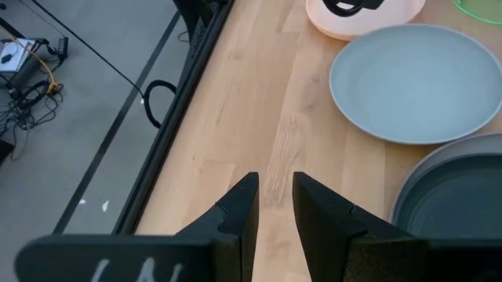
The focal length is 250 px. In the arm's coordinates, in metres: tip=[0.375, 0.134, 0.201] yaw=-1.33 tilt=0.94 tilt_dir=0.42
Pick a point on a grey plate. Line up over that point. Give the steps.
Grey plate: pixel (416, 75)
Going straight down, the gripper lands at: (307, 259)
Gap right in the image ≈ 0.176 m
Gap up in the image ≈ 0.226 m
Image right, in the arm's axes = (cos(yaw), sin(yaw)) = (cos(-1.33), sin(-1.33)) = (0.238, -0.971)
Image up, in the arm's axes = (-sin(yaw), cos(yaw)) = (0.971, 0.238)
Move = gap right × image right + gap up × image up = 0.176 × (0.238, -0.971) + 0.226 × (0.971, 0.238) = (0.261, -0.117) m
Target = tip + move = (0.375, 0.134) + (0.261, -0.117) = (0.636, 0.017) m
Distance to move = √(0.261² + (-0.117)²) = 0.286 m
Already lined up (within 0.02 m)? 0.286 ≥ 0.02, so no
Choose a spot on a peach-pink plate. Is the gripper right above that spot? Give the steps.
Peach-pink plate: pixel (396, 12)
Going straight down, the gripper lands at: (307, 259)
Gap right in the image ≈ 0.188 m
Gap up in the image ≈ 0.362 m
Image right, in the arm's axes = (cos(yaw), sin(yaw)) = (cos(-1.33), sin(-1.33)) = (0.238, -0.971)
Image up, in the arm's axes = (-sin(yaw), cos(yaw)) = (0.971, 0.238)
Move = gap right × image right + gap up × image up = 0.188 × (0.238, -0.971) + 0.362 × (0.971, 0.238) = (0.396, -0.096) m
Target = tip + move = (0.375, 0.134) + (0.396, -0.096) = (0.771, 0.038) m
Distance to move = √(0.396² + (-0.096)²) = 0.407 m
Lined up (within 0.02 m)? 0.407 ≥ 0.02, so no
